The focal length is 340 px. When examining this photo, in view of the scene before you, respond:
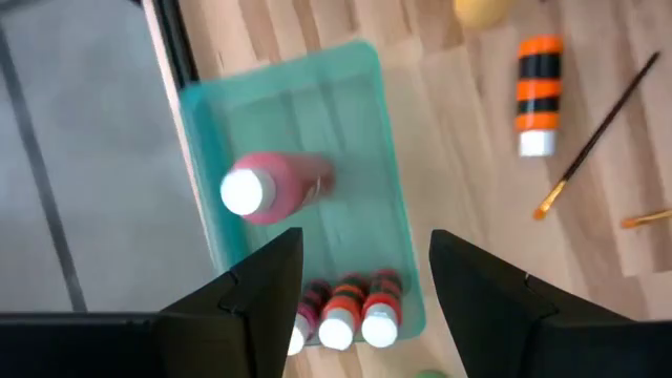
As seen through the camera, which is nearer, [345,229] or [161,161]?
[345,229]

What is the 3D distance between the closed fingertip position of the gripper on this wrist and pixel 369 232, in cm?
24.6

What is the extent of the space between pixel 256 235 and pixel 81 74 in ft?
4.850

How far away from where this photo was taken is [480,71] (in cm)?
32.0

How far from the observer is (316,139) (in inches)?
14.00

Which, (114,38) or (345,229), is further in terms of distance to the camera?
(114,38)

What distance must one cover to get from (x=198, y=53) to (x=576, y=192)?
41.1 centimetres

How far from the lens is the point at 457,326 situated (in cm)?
8.8

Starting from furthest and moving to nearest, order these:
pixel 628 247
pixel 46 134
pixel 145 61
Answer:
pixel 46 134, pixel 145 61, pixel 628 247

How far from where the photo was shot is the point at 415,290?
1.114 ft

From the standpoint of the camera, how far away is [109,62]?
1.341 metres

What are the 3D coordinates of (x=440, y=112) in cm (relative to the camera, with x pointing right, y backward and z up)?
(10.0, -33.1, 7.7)

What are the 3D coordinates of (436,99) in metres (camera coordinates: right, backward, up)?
(0.095, -0.330, 0.090)

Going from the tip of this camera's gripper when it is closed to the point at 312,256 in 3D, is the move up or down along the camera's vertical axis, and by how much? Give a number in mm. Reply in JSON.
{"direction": "down", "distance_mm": 51}

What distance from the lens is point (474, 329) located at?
3.10 inches

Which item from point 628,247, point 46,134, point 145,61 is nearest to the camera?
point 628,247

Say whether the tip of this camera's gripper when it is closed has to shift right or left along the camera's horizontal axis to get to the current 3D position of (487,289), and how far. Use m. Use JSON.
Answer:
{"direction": "right", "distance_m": 0.022}

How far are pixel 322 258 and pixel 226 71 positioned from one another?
0.749 feet

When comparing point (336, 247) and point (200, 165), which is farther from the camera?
point (336, 247)

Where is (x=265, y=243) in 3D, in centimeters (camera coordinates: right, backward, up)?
(-8.0, -37.4, -5.6)

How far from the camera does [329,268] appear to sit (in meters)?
0.365

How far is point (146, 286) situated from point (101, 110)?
2.422 ft

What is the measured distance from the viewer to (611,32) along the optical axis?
0.973 feet

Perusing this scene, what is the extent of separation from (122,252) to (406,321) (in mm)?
1453

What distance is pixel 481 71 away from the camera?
32.0 centimetres

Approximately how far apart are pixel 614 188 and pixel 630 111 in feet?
0.226

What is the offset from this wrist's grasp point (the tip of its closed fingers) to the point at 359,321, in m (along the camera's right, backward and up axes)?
(0.007, -0.170, -0.088)
